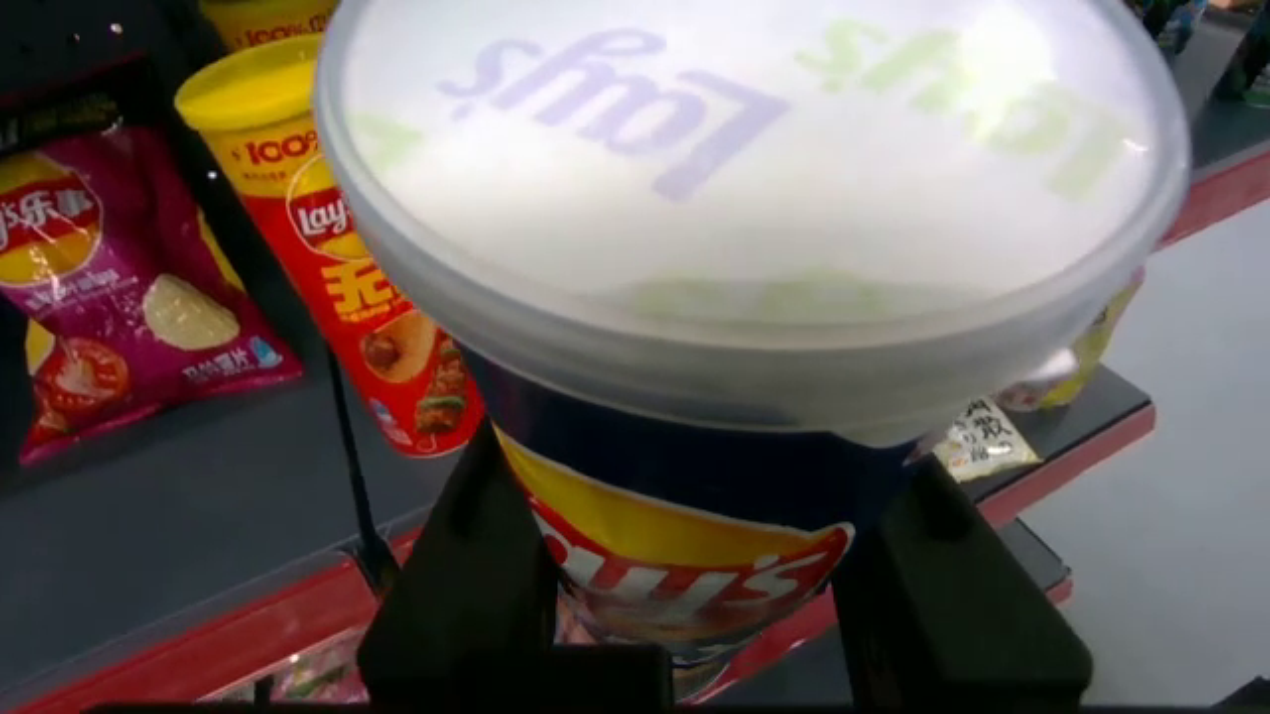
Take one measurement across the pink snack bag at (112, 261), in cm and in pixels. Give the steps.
Actual span ≈ 19.2 cm
Edge pixels: (63, 103), (160, 410)
Apparent span = √((160 - 63)² + (410 - 103)²) = 322 px
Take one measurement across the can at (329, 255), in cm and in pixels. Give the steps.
Actual span ≈ 20.6 cm
Edge pixels: (240, 53), (418, 456)
Apparent span = √((418 - 240)² + (456 - 53)²) = 441 px
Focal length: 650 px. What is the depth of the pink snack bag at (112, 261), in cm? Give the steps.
Distance from the camera = focal length · actual span / apparent span = 650 · 19.2 / 322 = 38.8 cm
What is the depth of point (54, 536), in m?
0.358
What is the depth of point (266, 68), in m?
0.245
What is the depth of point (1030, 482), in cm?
78.3
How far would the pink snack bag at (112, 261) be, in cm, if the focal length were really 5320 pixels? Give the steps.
Distance from the camera = focal length · actual span / apparent span = 5320 · 19.2 / 322 = 317.2 cm
